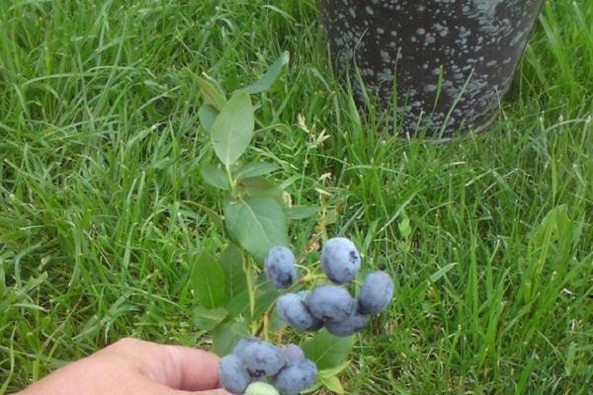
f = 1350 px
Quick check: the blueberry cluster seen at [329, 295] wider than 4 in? no
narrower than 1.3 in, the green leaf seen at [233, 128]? yes
